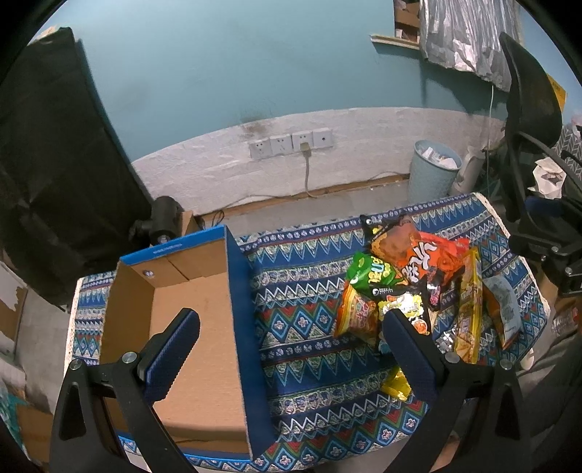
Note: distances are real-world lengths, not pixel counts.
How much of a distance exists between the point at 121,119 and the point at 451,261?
3.494 feet

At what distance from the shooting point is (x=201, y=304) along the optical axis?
1.230ft

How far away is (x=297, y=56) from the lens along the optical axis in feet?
1.817

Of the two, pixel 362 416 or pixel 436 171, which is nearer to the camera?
pixel 362 416

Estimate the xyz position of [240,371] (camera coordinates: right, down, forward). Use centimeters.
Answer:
(-4.9, 12.7, 19.7)

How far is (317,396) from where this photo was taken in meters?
0.253

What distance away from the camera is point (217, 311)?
1.195 ft

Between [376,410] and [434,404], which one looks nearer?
[434,404]

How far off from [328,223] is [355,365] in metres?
0.263

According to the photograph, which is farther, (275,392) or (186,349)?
(275,392)

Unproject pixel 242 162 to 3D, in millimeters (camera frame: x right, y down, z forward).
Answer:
(-194, -340, 856)

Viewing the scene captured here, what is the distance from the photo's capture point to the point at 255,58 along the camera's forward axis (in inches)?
21.22

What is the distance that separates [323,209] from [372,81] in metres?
0.607

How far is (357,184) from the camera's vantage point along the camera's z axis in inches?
40.98

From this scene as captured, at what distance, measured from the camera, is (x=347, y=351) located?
29.9cm

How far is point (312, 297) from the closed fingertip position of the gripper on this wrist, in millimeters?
234

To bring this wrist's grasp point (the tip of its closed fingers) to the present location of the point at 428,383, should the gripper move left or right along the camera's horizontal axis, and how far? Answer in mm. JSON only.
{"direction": "right", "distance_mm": 49}

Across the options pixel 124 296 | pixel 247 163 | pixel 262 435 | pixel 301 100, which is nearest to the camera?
pixel 262 435

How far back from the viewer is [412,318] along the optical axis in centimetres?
25.7

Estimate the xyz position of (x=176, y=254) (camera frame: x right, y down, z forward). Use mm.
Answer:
(-191, 16, 345)

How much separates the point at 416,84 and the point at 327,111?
0.432 meters

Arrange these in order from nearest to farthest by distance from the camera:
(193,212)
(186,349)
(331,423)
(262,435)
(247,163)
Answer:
(186,349) < (262,435) < (331,423) < (247,163) < (193,212)

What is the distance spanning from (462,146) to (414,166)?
50.5 cm

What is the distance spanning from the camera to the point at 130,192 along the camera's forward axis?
718 mm

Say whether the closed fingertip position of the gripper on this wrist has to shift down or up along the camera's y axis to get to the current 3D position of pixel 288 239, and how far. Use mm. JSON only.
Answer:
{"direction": "up", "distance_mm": 46}

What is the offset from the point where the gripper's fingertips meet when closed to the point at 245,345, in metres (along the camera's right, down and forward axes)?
(-0.053, 0.085, 0.114)

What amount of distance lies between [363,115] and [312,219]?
507mm
